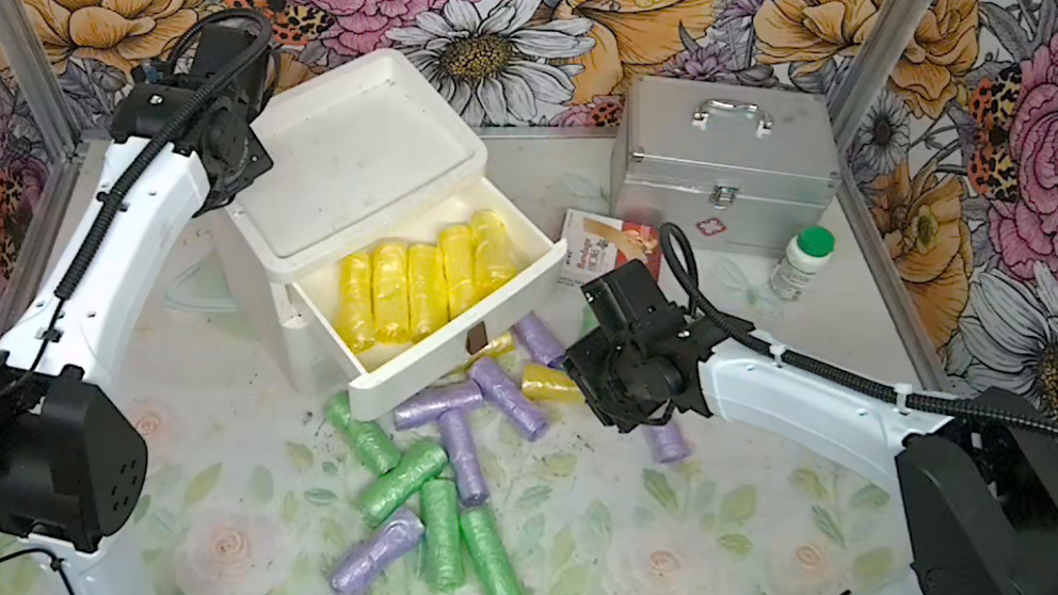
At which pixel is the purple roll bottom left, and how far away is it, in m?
(404, 529), 0.833 m
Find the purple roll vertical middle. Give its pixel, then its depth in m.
(455, 431), 0.907 m
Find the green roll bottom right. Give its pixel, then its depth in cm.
(497, 573), 81.4 cm
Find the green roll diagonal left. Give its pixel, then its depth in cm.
(422, 464), 88.0 cm
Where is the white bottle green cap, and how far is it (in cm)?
(808, 251), 98.4 cm
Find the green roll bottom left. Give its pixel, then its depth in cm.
(443, 544), 82.5 cm
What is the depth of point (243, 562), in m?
0.84
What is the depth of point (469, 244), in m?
0.86
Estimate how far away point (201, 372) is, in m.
0.98
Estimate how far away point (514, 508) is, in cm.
88.1
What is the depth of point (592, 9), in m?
1.11
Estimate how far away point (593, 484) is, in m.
0.90
